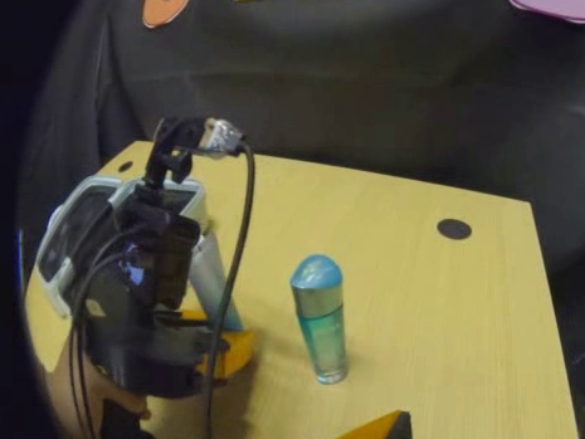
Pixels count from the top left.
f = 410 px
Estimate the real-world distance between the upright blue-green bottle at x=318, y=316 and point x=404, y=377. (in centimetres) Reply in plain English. They're about 13 cm apart.
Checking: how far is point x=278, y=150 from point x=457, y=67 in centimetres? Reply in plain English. roughly 42 cm
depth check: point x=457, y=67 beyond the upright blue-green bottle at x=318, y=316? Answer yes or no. Yes
